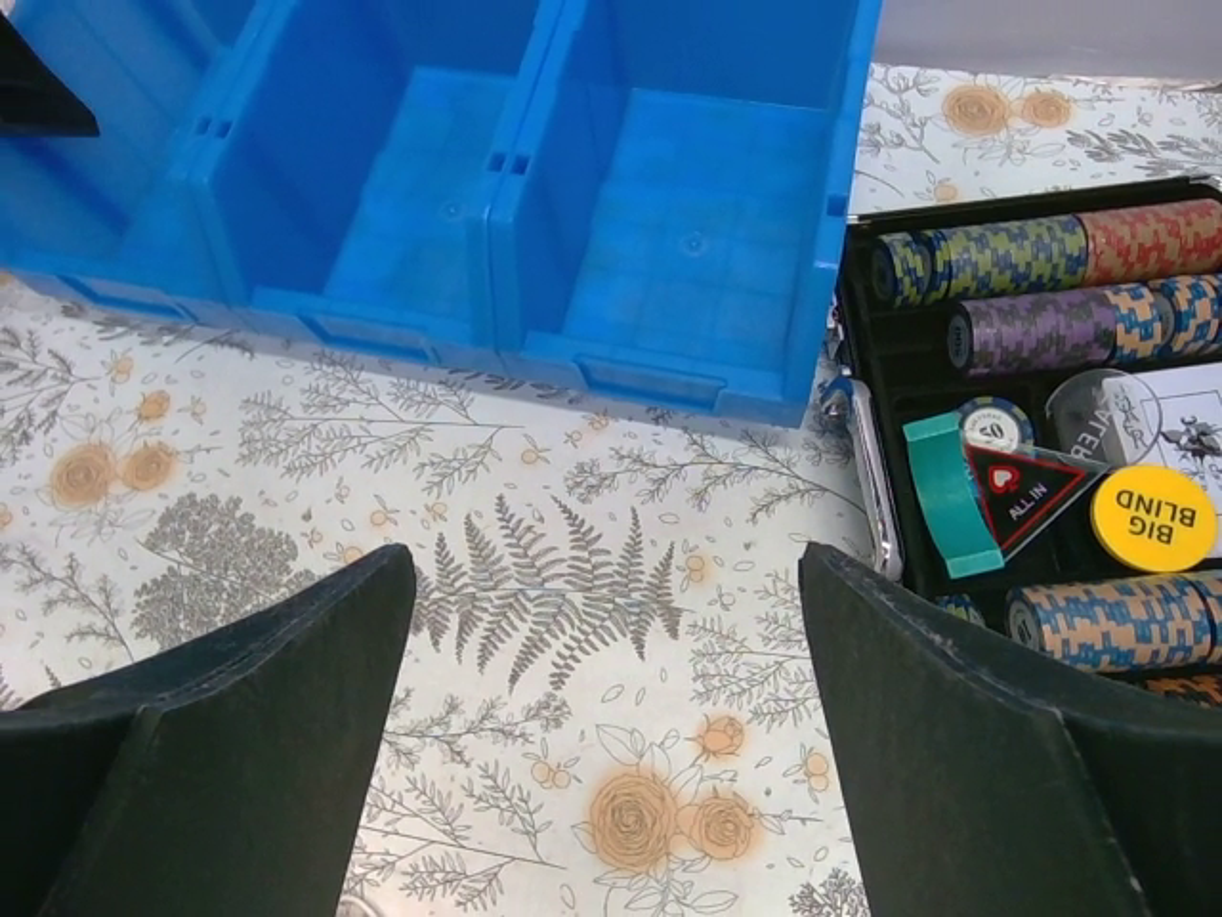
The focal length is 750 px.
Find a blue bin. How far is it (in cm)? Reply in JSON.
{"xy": [669, 228], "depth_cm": 44.6}
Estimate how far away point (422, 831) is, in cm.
35.3
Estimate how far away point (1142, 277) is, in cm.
37.1
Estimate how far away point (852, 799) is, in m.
0.119
